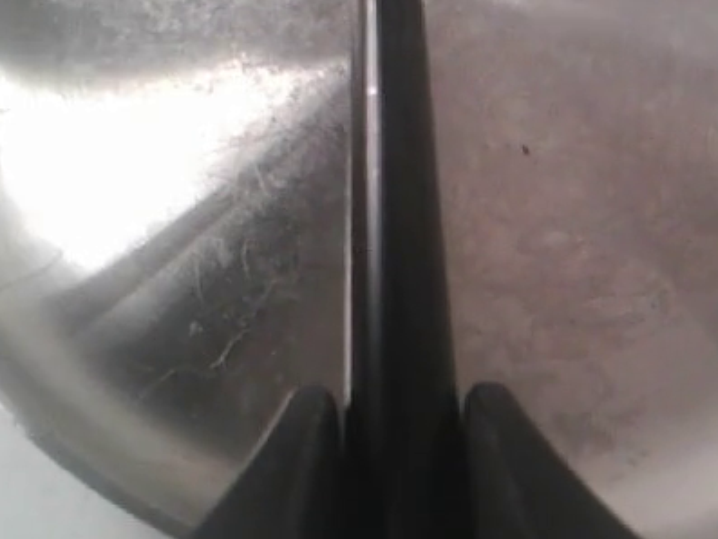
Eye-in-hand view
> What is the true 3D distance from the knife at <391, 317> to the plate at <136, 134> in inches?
approx. 3.8 in
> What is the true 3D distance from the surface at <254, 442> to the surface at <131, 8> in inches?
approx. 4.0 in
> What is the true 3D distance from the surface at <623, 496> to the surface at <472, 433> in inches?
approx. 3.1 in
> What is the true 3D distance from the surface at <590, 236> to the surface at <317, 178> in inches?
approx. 2.3 in
